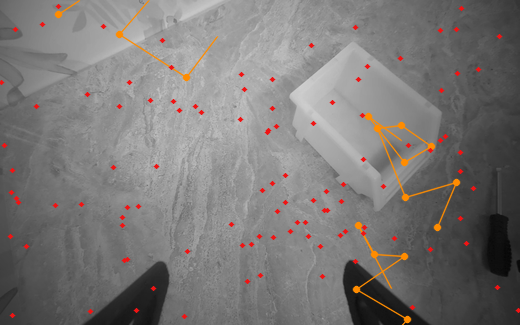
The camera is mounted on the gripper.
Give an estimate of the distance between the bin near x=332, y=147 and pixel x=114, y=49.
approx. 456 mm
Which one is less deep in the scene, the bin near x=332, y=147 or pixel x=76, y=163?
the bin near x=332, y=147
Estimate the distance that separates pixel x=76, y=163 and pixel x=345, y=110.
approx. 466 mm
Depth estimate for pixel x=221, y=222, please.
approx. 273 mm
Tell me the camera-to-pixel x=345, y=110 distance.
approx. 303 mm
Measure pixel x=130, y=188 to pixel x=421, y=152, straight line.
approx. 432 mm
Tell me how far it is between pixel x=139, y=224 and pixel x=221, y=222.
approx. 126 mm
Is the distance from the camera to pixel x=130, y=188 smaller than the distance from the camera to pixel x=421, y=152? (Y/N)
N
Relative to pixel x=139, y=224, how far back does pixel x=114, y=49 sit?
approx. 89 mm
